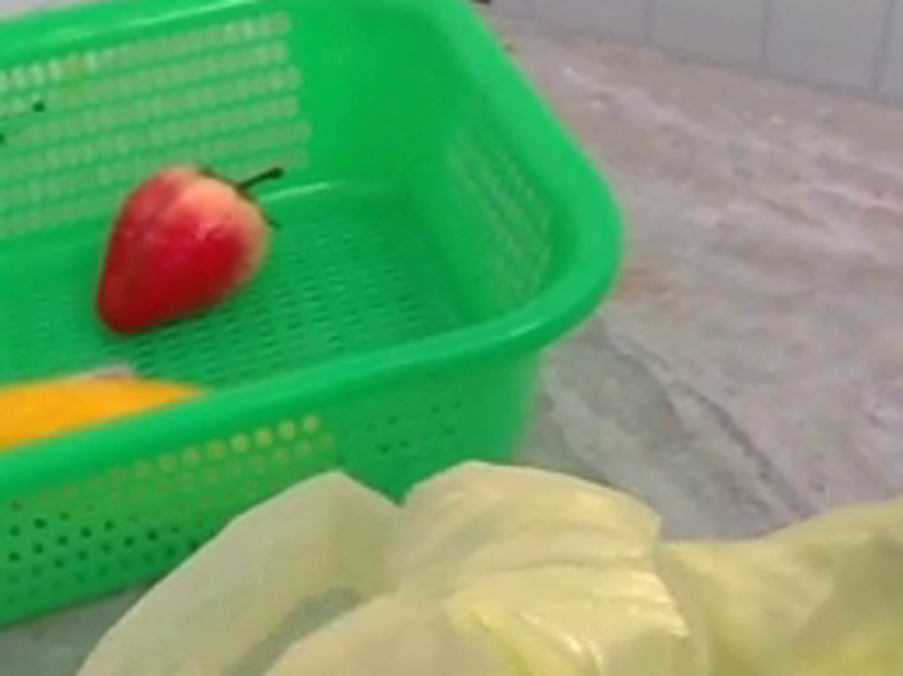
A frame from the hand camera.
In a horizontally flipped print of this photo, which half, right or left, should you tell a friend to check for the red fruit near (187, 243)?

Right

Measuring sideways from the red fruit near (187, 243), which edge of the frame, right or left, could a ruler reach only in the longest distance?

Right

